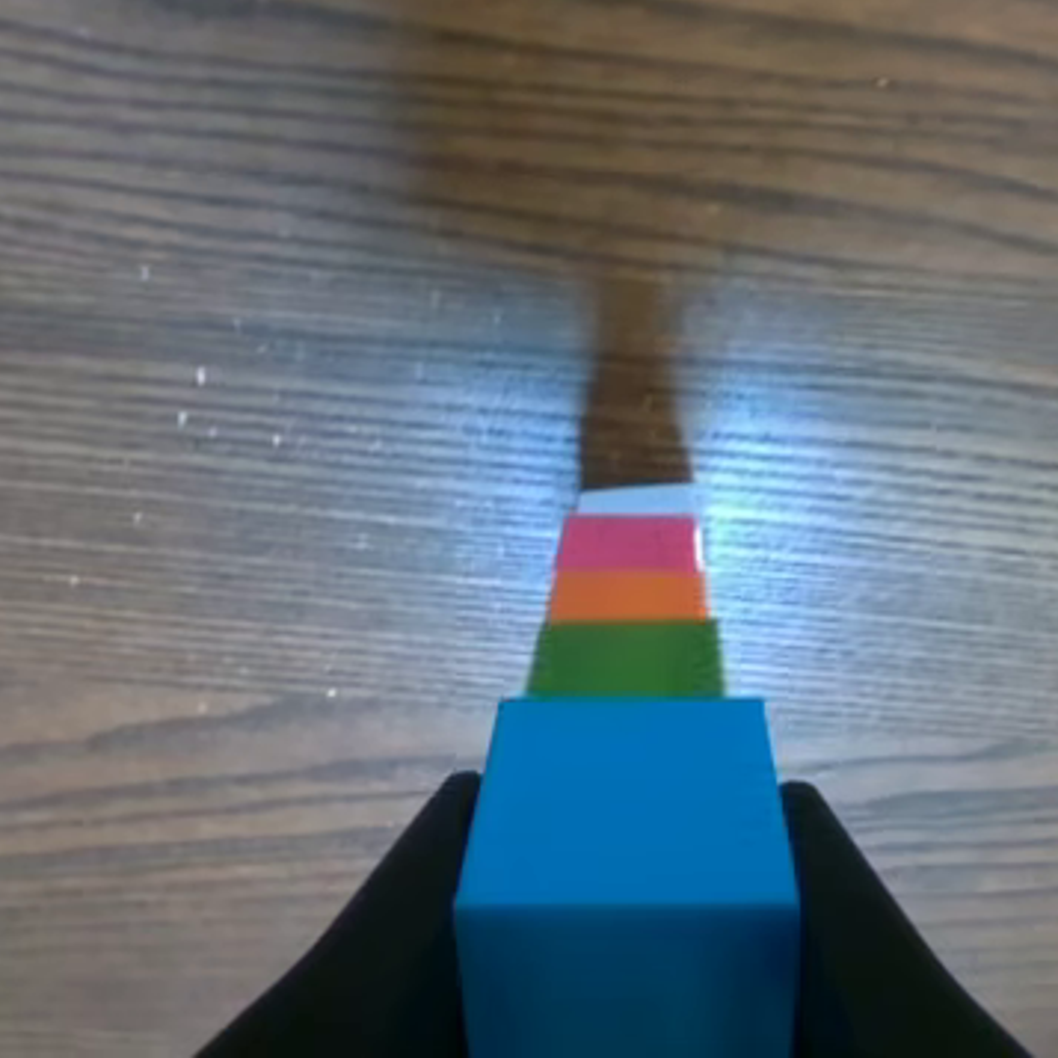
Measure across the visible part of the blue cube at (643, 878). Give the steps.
Physical size ≈ 2.5 cm
Endpoints: (463, 878), (792, 878)
Size in the image = 792 - 463 = 329 px
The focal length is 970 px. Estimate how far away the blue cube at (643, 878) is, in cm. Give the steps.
Distance = focal length × physical size / size in the image = 970 × 2.5 / 329 = 7.4 cm
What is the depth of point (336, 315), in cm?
20.1
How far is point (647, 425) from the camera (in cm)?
20.9
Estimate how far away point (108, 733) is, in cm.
24.0
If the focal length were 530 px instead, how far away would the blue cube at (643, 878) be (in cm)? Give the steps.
Distance = focal length × physical size / size in the image = 530 × 2.5 / 329 = 4.0 cm
